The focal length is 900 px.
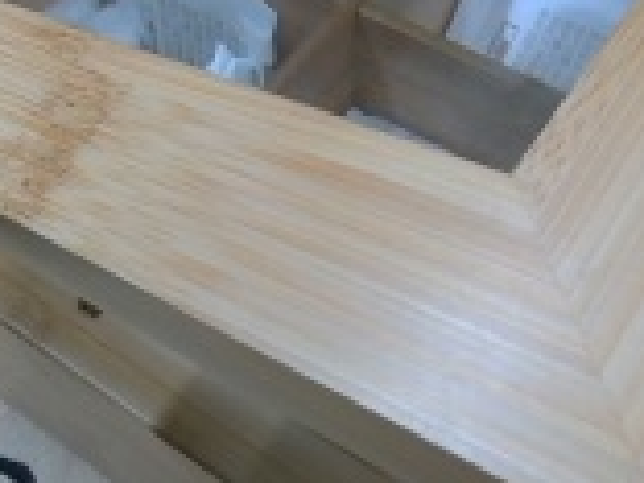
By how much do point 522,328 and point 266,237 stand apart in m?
0.03

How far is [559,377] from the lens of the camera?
71 millimetres

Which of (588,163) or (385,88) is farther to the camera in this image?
(385,88)

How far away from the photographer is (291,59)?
0.15 metres

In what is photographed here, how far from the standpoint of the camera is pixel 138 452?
142 mm

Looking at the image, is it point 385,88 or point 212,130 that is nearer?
point 212,130

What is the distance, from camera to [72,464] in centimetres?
19.2

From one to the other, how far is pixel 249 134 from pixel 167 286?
2.0 cm

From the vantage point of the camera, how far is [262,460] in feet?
0.38

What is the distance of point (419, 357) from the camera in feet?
0.24

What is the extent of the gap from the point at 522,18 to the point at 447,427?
0.460ft

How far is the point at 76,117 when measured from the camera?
0.318 feet

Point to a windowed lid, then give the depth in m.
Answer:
[253, 179], 0.088 m

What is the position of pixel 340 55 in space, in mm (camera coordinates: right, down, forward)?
(3, -33, 160)

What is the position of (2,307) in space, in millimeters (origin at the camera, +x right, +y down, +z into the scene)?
(-45, 9, 122)

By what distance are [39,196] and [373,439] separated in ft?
0.14

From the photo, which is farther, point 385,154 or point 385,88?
point 385,88

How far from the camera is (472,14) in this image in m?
0.20
